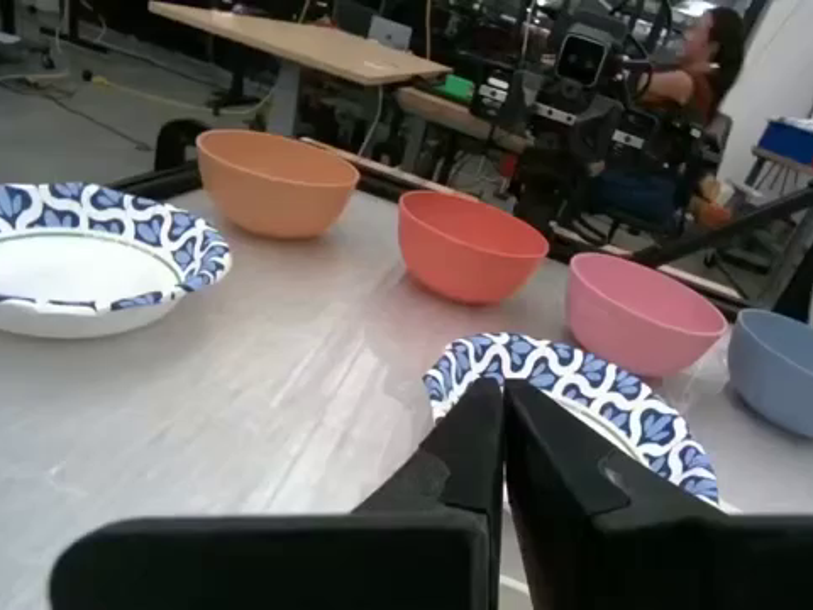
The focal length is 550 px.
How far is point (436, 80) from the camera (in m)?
2.589
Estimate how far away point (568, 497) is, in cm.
6.4
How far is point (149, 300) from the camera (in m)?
0.315
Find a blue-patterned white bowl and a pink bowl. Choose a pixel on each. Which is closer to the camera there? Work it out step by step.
Blue-patterned white bowl: at (66, 260), depth: about 39.5 cm
Pink bowl: at (646, 322), depth: about 46.9 cm
Compare the depths: 39.5 < 46.9
Answer: blue-patterned white bowl
